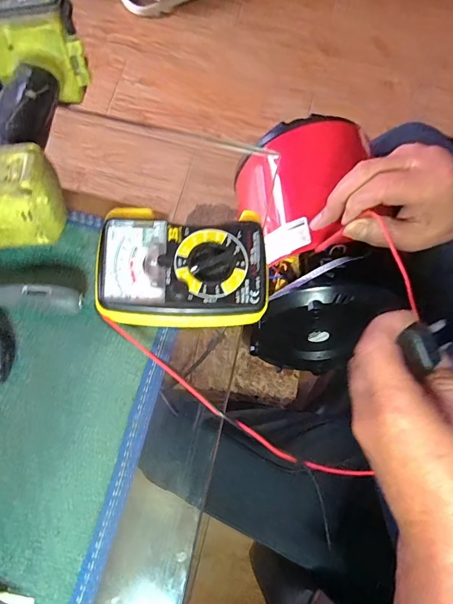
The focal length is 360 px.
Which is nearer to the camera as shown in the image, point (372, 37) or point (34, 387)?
point (34, 387)

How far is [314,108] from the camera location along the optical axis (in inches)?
52.81

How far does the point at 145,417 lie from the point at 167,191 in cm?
96.4

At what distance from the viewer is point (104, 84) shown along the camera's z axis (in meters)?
1.23

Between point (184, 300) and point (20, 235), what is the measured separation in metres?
0.12

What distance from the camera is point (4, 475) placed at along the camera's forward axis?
20.3 centimetres

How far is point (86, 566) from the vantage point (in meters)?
0.19

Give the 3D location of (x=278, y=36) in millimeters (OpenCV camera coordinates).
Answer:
(138, -832, 1409)

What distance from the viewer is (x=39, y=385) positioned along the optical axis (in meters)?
0.23

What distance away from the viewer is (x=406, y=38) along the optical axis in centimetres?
149.3

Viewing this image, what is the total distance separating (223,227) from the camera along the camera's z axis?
26.0cm

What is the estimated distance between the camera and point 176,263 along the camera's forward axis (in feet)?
0.81

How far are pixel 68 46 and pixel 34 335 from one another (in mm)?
225

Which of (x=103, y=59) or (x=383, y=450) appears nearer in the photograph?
(x=383, y=450)

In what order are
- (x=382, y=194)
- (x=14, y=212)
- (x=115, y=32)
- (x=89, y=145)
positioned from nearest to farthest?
1. (x=14, y=212)
2. (x=382, y=194)
3. (x=89, y=145)
4. (x=115, y=32)

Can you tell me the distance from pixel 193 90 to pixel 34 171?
1187 millimetres

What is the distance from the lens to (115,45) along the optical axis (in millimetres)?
1314

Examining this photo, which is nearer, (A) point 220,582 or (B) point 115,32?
(A) point 220,582

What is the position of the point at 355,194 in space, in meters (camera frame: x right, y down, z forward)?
(0.107, -0.087, 0.366)

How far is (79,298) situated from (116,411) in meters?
0.08

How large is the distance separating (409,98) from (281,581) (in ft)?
4.74

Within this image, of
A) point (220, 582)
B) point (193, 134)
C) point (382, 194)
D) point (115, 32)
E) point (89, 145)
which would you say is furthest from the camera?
point (115, 32)

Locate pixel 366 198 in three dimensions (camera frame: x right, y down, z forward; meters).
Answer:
(0.115, -0.082, 0.360)
